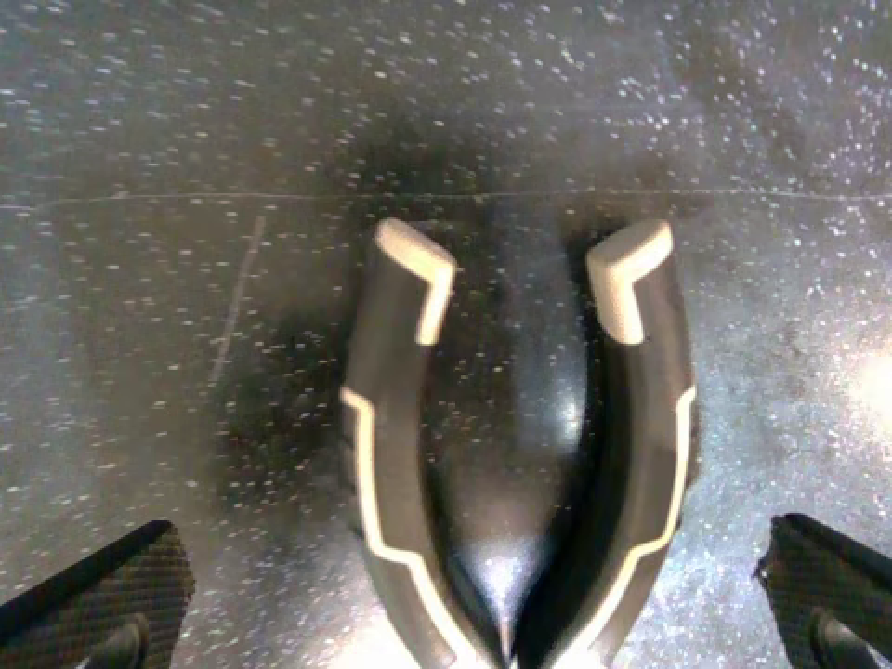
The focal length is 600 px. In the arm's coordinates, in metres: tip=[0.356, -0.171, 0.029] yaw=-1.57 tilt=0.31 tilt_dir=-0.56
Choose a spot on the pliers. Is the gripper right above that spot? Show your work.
Pliers: at (590, 593)
Spot straight below the gripper: (455, 511)
Gap right in the picture ≈ 0.020 m
Gap up in the picture ≈ -0.008 m
Picture right, in the arm's axes = (cos(yaw), sin(yaw)) = (cos(-1.57), sin(-1.57)) = (0.001, -1.000)
Picture up, in the arm's axes = (-sin(yaw), cos(yaw)) = (1.000, 0.001)
Move = gap right × picture right + gap up × picture up = 0.020 × (0.001, -1.000) + (-0.008) × (1.000, 0.001) = (-0.008, -0.020) m
Goal = tip + move = (0.356, -0.171) + (-0.008, -0.020) = (0.348, -0.191) m
Distance to move = √((-0.008)² + (-0.020)²) = 0.022 m
Lined up (within 0.02 m)? 0.022 ≥ 0.02, so no
